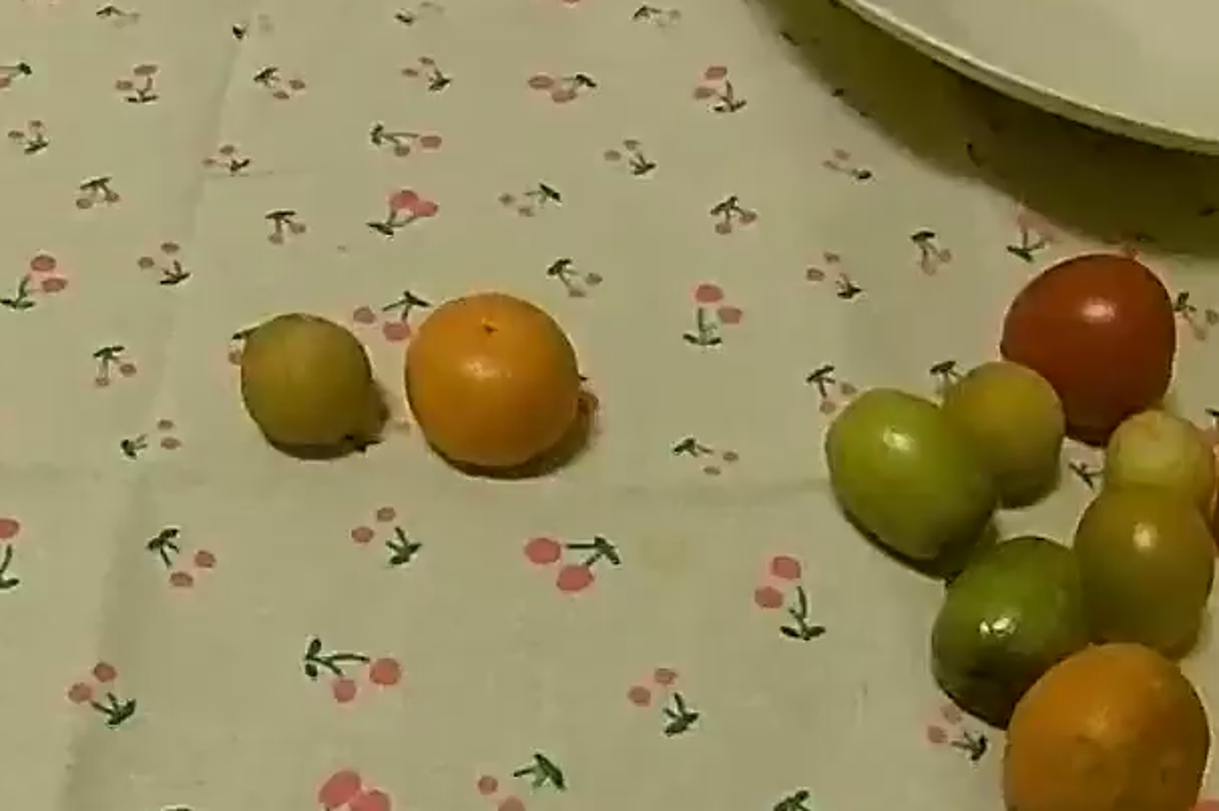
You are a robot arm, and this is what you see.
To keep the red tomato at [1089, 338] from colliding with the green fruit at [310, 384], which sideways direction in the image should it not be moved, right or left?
left

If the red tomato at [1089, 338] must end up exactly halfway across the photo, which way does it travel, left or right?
left

